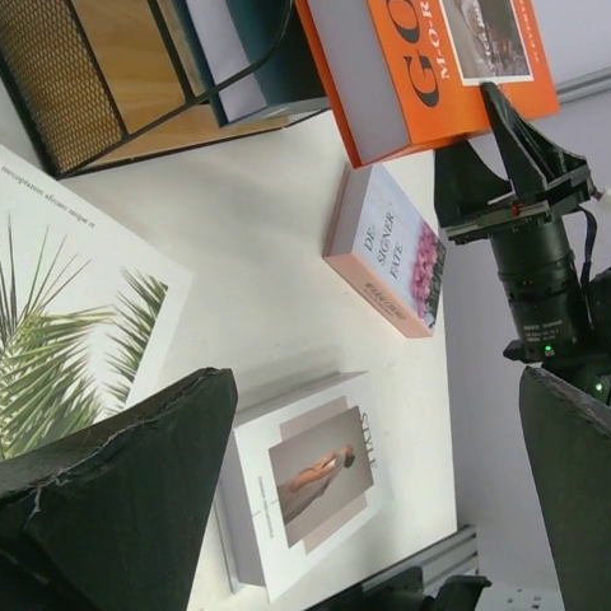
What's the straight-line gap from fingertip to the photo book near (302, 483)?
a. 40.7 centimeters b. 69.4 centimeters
a
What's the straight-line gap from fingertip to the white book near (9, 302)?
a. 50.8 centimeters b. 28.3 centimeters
b
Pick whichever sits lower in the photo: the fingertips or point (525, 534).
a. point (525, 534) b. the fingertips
a
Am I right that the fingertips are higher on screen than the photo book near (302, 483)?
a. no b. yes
b
